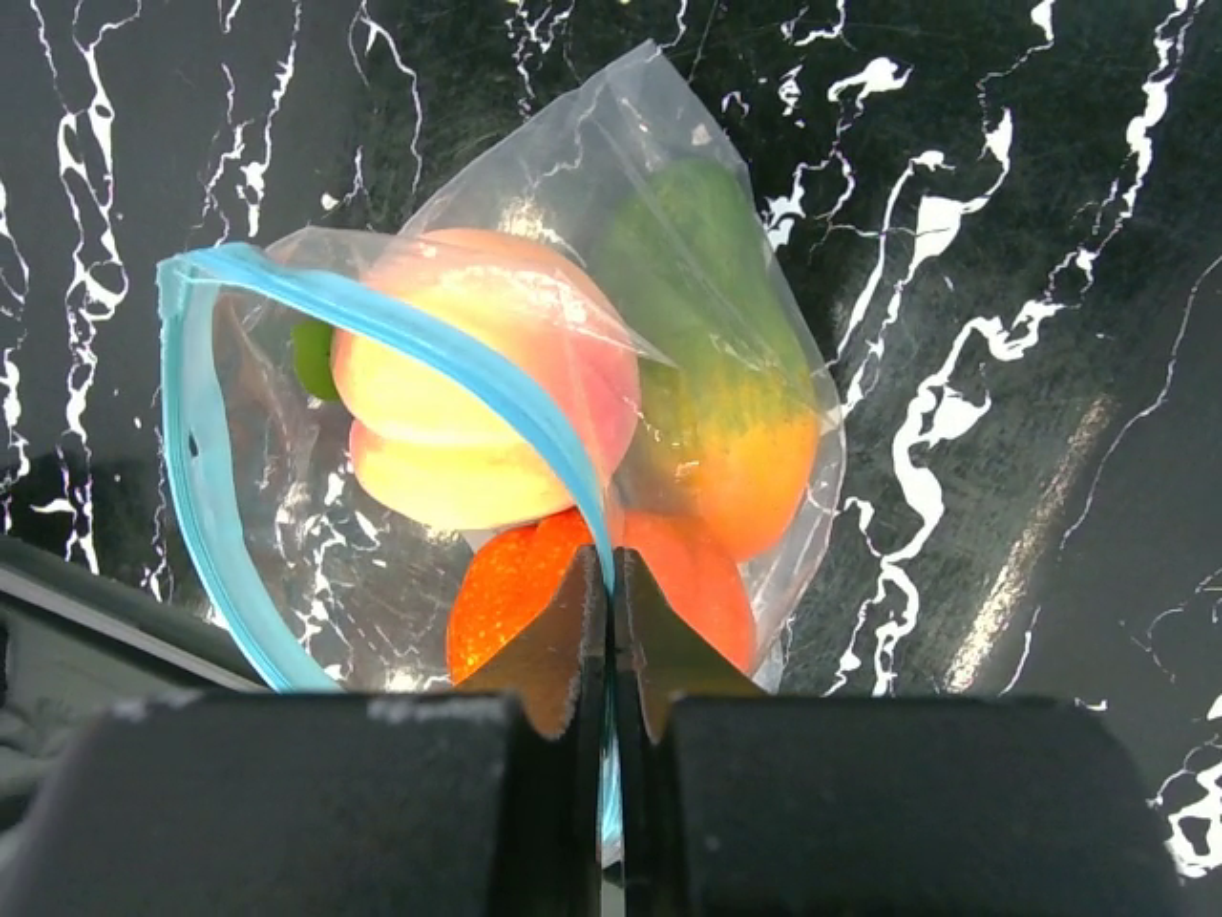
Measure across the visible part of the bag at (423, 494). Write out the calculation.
Actual span ~ 19.1 cm
Endpoints: (209, 591), (803, 324)
Span in the image = sqrt((803 - 209)**2 + (591 - 324)**2) = 651 px
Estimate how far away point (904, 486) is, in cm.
25.7
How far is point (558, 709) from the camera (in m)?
0.072
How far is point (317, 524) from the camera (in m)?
0.310
